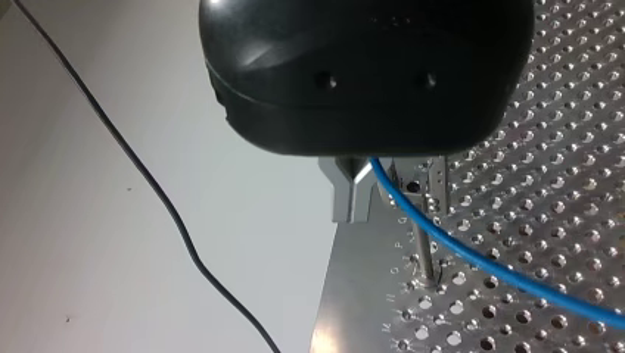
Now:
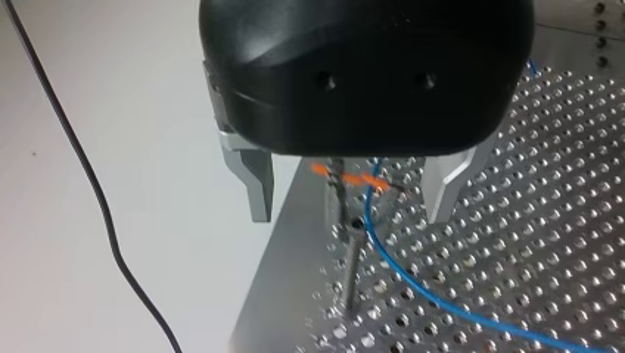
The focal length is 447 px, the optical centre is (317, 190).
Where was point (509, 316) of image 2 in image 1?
[614, 260]
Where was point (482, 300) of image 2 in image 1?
[580, 247]
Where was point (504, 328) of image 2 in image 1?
[610, 275]
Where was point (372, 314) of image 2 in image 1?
[456, 280]
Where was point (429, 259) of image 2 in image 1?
[511, 213]
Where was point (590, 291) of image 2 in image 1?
out of view
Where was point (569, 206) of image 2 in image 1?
out of view
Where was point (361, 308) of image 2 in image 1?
[444, 275]
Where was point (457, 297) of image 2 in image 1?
[550, 249]
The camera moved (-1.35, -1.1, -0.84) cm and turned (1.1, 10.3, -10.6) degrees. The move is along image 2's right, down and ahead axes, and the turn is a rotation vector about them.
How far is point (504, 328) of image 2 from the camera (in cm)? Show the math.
In image 1: (610, 275)
Lens distortion: small
With the camera's turn undone = (610, 275) rotated by (-1.1, -10.3, 10.6) degrees = (489, 317)
Disparity in x = 489 - 504 = -15 px
Pixels from centre = 489 - 317 = 172 px
Depth = (focal length * move right - pixels from centre * move ahead) / disparity = (447 * (-1.35) - 172 * (-0.84)) / (-15) = (-603.45 - (-144.48)) / (-15) = -458.97 / (-15) = 30.6 cm
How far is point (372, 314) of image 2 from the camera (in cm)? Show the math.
In image 1: (456, 280)
Lens distortion: small
With the camera's turn undone = (456, 280) rotated by (-1.1, -10.3, 10.6) degrees = (354, 302)
Disparity in x = 354 - 372 = -18 px
Pixels from centre = 354 - 317 = 37 px
Depth = (focal length * move right - pixels from centre * move ahead) / disparity = (447 * (-1.35) - 37 * (-0.84)) / (-18) = (-603.45 - (-31.08)) / (-18) = -572.37 / (-18) = 31.8 cm
